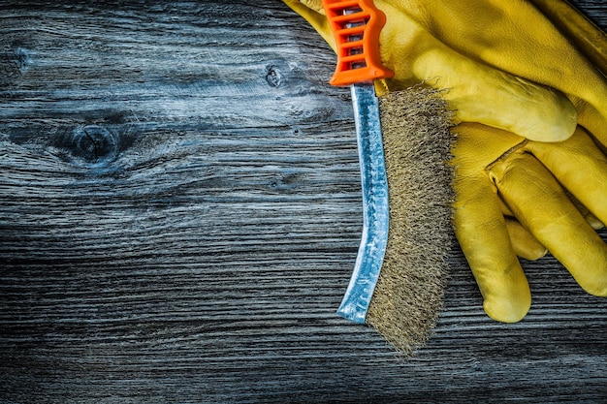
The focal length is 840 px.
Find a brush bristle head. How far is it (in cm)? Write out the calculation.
Pixel: (414, 217)
Edge pixels: (408, 355), (420, 85)
Span in the image = sqrt((420 - 408)^2 + (355 - 85)^2) = 270 px
Actual span ≈ 14.8 cm
Distance = focal length * actual span / span in the image = 840 * 14.8 / 270 = 46.0 cm
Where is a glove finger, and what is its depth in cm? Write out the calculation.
Pixel: (489, 251)
Edge pixels: (460, 175), (514, 321)
Span in the image = sqrt((514 - 460)^2 + (321 - 175)^2) = 156 px
Actual span ≈ 8.8 cm
Distance = focal length * actual span / span in the image = 840 * 8.8 / 156 = 47.4 cm
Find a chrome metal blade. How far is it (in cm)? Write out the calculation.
Pixel: (370, 205)
Edge pixels: (363, 322), (370, 83)
Span in the image = sqrt((370 - 363)^2 + (322 - 83)^2) = 239 px
Actual span ≈ 13.1 cm
Distance = focal length * actual span / span in the image = 840 * 13.1 / 239 = 46.0 cm
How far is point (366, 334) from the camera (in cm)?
51.2
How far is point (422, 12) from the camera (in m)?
0.462
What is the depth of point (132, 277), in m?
0.500
